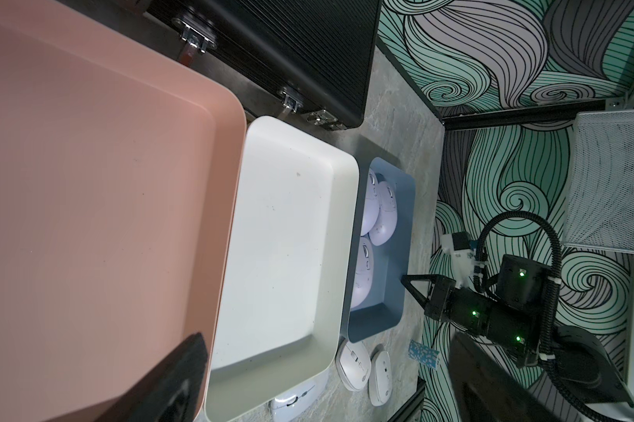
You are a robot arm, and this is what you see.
From the camera's view, which way, right or left, would the gripper need to slide to meet the white mice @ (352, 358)?
right

To open up the sideways distance to the white mice, should the arm shift left or right as seen by the wrist camera?
left

